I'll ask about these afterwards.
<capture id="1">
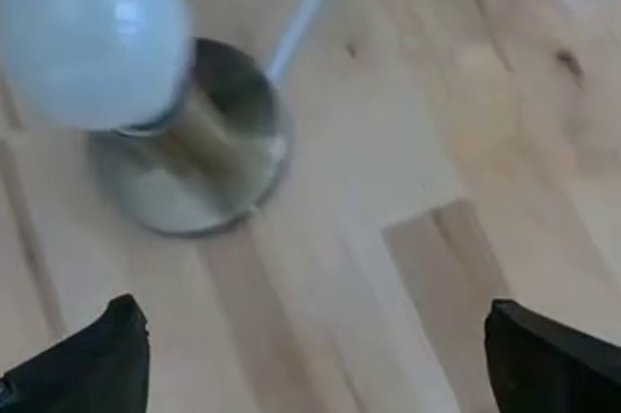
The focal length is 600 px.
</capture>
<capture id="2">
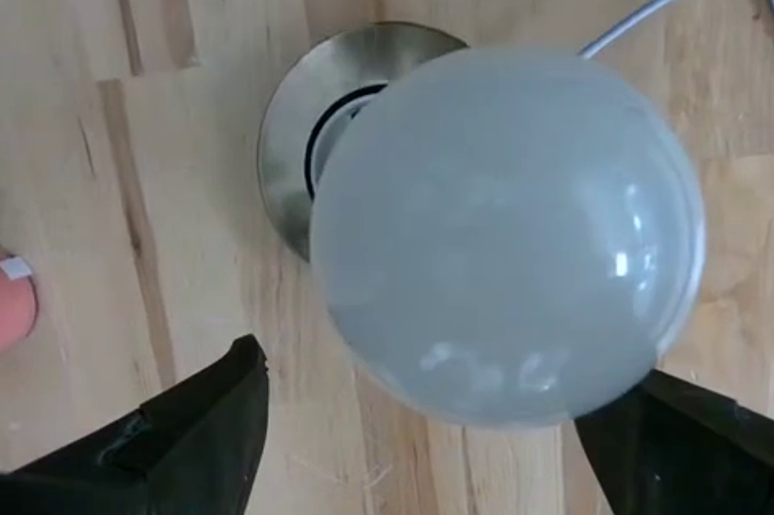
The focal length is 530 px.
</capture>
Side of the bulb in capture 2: right.
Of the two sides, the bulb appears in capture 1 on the left.
